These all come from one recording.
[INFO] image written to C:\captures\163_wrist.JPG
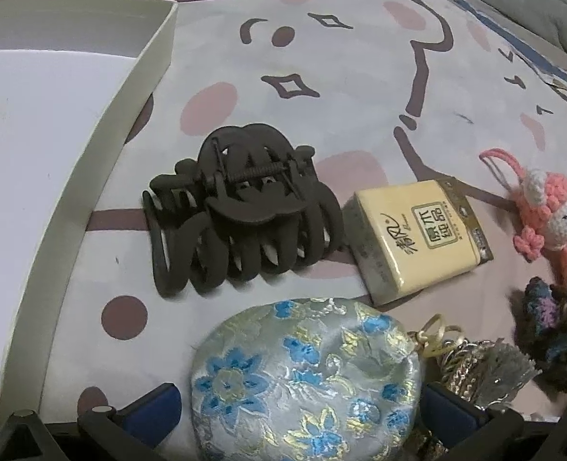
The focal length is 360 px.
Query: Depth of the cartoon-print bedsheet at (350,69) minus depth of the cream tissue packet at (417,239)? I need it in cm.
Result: The depth of the cartoon-print bedsheet at (350,69) minus the depth of the cream tissue packet at (417,239) comes out to 7.7cm.
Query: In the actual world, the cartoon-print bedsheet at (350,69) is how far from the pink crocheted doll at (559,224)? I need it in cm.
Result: A string stretched from the cartoon-print bedsheet at (350,69) to the pink crocheted doll at (559,224) would measure 18.5cm.
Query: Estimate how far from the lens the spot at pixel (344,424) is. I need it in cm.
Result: Relative to the camera, the spot at pixel (344,424) sits at a depth of 10.9cm.
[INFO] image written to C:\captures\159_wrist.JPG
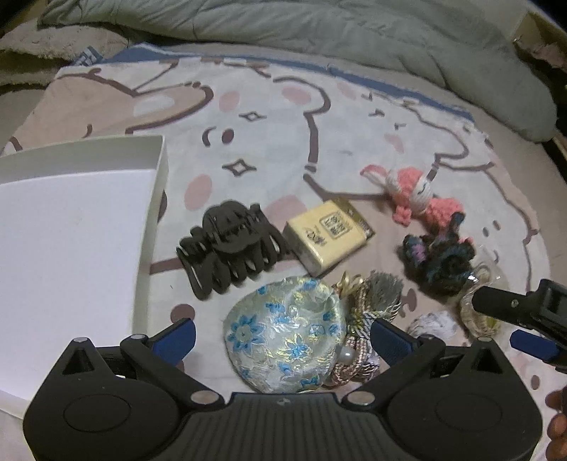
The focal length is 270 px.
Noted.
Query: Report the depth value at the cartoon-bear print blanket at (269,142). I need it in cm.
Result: The cartoon-bear print blanket at (269,142) has a depth from the camera of 30.2cm.
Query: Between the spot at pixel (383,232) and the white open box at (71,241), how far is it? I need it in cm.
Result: Between the white open box at (71,241) and the spot at pixel (383,232), the distance is 33.5cm.
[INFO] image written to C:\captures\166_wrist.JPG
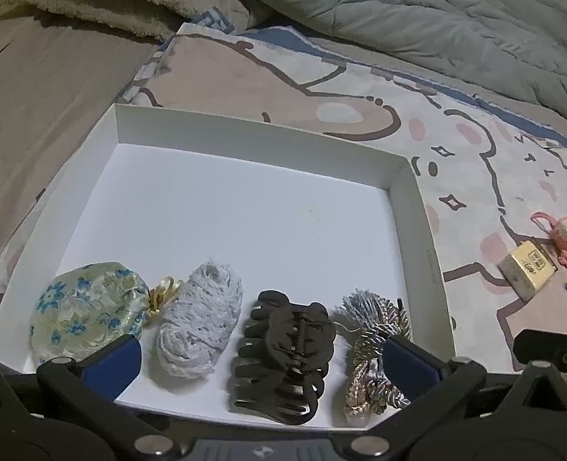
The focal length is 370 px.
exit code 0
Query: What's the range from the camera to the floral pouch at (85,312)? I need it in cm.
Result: Relative to the camera, the floral pouch at (85,312) sits at a depth of 21.5cm.
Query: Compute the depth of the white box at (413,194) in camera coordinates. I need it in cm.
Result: The image puts the white box at (413,194) at a depth of 35.2cm.
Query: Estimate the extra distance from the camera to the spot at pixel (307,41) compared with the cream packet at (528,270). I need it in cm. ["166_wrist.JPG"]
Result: Depth-wise, the spot at pixel (307,41) exceeds the cream packet at (528,270) by 25.0cm.
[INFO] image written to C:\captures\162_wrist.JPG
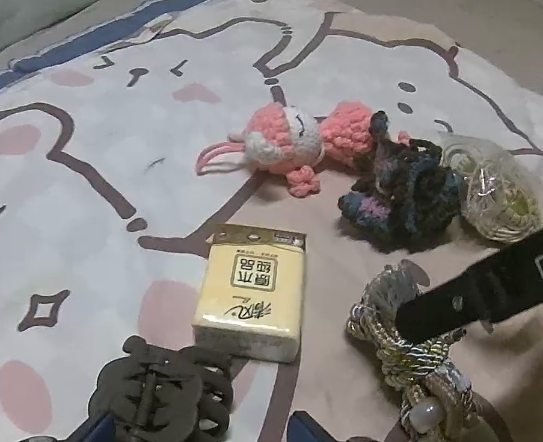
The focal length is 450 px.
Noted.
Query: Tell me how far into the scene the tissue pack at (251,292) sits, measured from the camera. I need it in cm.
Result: From the lens, the tissue pack at (251,292) is about 22.8cm away.
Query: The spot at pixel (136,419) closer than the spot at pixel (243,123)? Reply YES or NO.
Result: YES
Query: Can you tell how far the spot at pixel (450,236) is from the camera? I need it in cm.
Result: From where the picture was taken, the spot at pixel (450,236) is about 31.0cm away.
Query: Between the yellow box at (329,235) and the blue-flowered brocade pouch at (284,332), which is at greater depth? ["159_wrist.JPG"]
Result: Given the yellow box at (329,235) and the blue-flowered brocade pouch at (284,332), the farther one from the lens is the yellow box.
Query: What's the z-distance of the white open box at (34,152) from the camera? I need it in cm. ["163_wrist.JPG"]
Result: Relative to the camera, the white open box at (34,152) sits at a depth of 16.8cm.
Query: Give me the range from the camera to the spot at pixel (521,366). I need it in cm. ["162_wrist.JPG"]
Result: Along the camera's viewing axis, the spot at pixel (521,366) is 24.3cm out.
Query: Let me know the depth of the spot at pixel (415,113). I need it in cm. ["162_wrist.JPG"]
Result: The camera is separated from the spot at pixel (415,113) by 42.1cm.
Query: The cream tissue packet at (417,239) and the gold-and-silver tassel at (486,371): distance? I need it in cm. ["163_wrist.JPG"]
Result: The estimated distance from the gold-and-silver tassel at (486,371) to the cream tissue packet at (417,239) is 6.9cm.
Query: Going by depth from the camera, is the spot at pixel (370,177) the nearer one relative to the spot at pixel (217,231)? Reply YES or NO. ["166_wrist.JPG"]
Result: NO
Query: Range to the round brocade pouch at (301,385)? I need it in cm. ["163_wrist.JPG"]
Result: From where the picture was taken, the round brocade pouch at (301,385) is about 11.5cm away.
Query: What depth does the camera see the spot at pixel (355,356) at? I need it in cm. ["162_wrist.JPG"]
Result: The spot at pixel (355,356) appears at a camera distance of 23.5cm.
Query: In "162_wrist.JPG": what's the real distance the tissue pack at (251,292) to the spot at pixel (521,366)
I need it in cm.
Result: The spot at pixel (521,366) lies at a distance from the tissue pack at (251,292) of about 17.8cm.
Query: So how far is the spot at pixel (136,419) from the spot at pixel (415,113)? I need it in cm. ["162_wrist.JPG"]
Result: The spot at pixel (415,113) lies at a distance from the spot at pixel (136,419) of about 37.8cm.
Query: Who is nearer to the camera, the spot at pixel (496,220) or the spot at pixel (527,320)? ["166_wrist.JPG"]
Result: When the spot at pixel (496,220) and the spot at pixel (527,320) are compared by distance to the camera, the closer is the spot at pixel (527,320).
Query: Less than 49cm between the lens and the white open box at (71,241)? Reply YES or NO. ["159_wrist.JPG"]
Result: YES
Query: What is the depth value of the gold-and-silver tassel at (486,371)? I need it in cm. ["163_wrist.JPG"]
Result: Seen from the camera, the gold-and-silver tassel at (486,371) lies at a depth of 12.5cm.
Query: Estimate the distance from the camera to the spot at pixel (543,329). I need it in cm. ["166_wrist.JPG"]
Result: The depth of the spot at pixel (543,329) is 31.9cm.
